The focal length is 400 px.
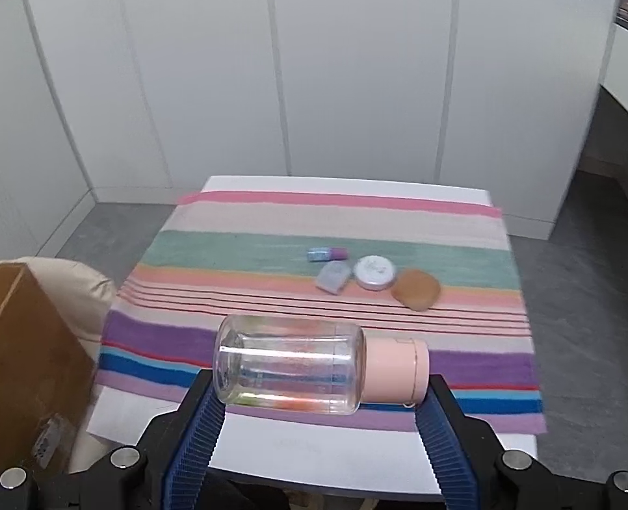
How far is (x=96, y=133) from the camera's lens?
50.61 inches

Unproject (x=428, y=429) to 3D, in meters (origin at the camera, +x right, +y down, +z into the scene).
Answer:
(0.033, 0.050, 0.105)

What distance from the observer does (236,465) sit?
38.2cm

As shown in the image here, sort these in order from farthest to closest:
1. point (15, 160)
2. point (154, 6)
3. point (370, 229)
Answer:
point (15, 160) → point (154, 6) → point (370, 229)

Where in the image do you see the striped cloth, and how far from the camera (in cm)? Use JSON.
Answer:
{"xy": [250, 251], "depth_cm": 61.1}

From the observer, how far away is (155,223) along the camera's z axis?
1.399 meters

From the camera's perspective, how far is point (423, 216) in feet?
2.133

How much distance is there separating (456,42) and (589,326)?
2.873ft

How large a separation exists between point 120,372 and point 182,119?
95.5cm

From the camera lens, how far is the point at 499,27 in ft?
2.634

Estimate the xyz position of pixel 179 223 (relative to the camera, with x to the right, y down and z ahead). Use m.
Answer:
(-0.236, -0.056, 0.673)

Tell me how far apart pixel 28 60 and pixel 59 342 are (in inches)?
46.94

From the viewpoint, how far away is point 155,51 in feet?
3.368

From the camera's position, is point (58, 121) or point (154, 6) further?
point (58, 121)

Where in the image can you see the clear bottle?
(289, 365)

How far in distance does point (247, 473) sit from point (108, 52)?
1.253 m

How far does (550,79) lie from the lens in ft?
2.804

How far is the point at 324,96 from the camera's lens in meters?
1.059

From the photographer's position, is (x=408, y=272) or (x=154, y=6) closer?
(x=408, y=272)
